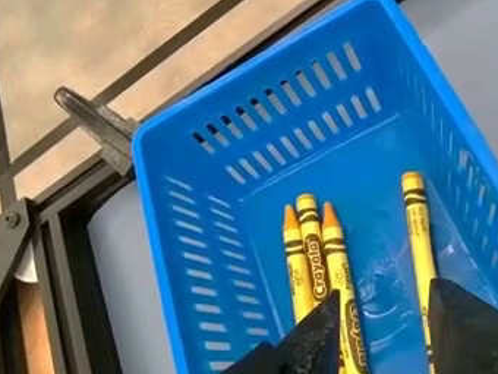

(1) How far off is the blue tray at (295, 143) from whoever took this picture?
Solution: Approx. 215 millimeters
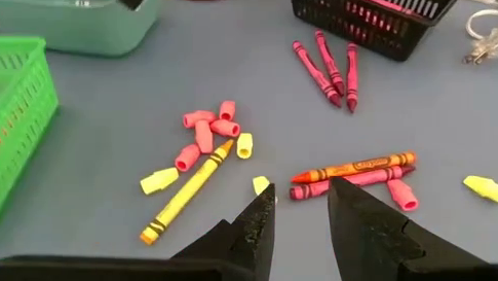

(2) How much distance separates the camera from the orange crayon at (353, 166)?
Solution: Approx. 229 millimeters
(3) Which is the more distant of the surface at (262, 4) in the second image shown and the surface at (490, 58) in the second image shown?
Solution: The surface at (262, 4) in the second image shown
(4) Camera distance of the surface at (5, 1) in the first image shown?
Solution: Approx. 2262 millimeters
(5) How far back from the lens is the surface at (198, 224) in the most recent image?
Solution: Approx. 215 millimeters
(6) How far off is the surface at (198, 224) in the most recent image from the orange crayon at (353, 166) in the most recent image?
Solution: Approx. 111 millimeters
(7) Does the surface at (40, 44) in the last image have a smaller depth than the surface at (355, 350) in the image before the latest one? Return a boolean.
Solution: False
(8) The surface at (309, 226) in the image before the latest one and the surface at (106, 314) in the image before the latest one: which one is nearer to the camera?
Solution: The surface at (309, 226) in the image before the latest one
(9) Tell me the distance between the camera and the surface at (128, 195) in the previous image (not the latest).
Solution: Approx. 272 millimeters
